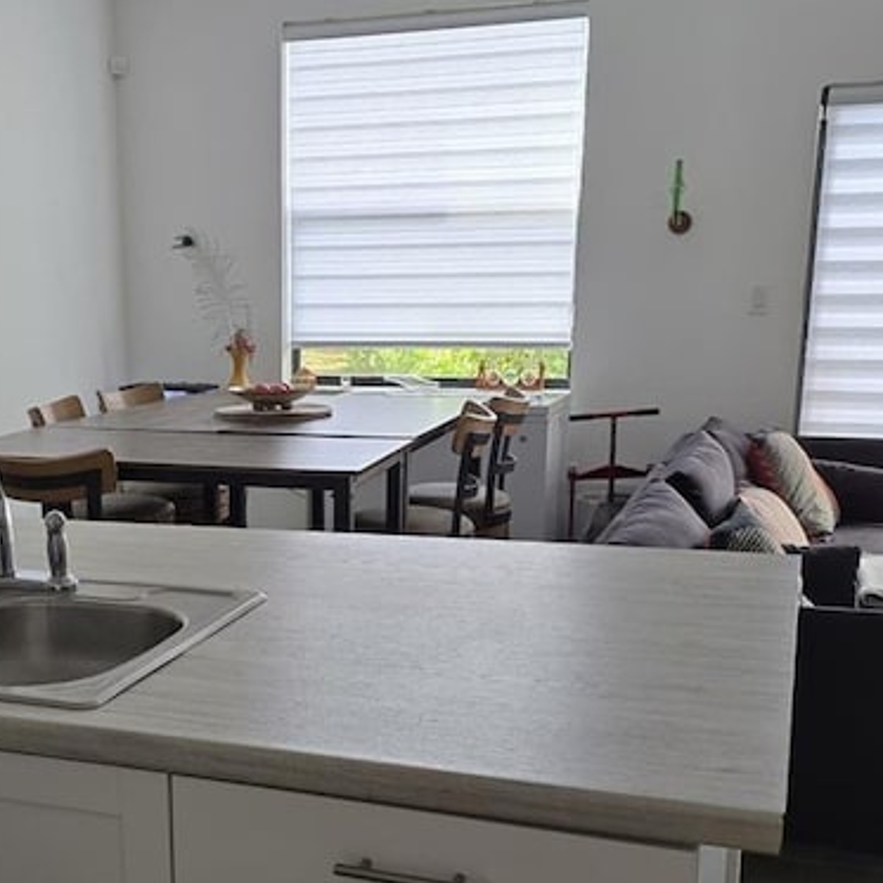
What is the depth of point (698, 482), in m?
4.03
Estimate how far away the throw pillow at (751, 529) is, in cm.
312.5
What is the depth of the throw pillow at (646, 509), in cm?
328.7
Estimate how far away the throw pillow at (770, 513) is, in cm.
432.8
